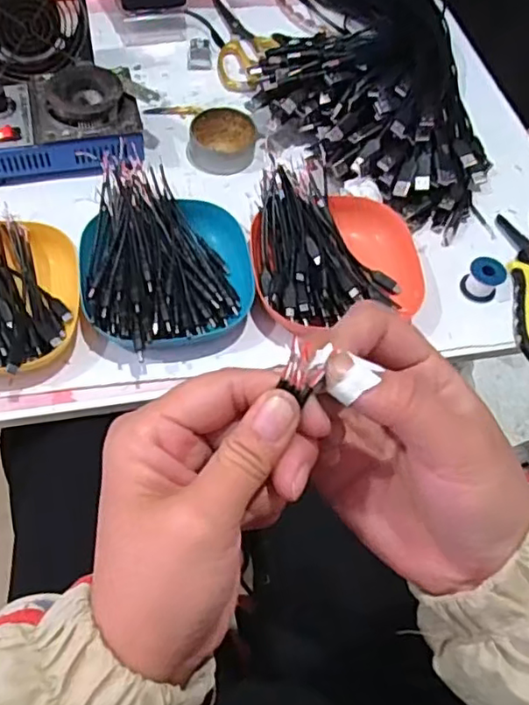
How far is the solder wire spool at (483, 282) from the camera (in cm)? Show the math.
Endpoints: (497, 260), (469, 300)
True size ≈ 4.2 cm
Size in the image = √((497 − 469)² + (300 − 260)²) = 49 px
Focal length ≈ 610 px
Distance from the camera = focal length × true size / size in the image = 610 × 4.2 / 49 = 52.3 cm
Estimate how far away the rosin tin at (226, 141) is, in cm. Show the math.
Endpoints: (188, 139), (257, 138)
True size ≈ 6.8 cm
Size in the image = √((257 − 188)² + (139 − 138)²) = 69 px
Distance from the camera = focal length × true size / size in the image = 610 × 6.8 / 69 = 60.1 cm
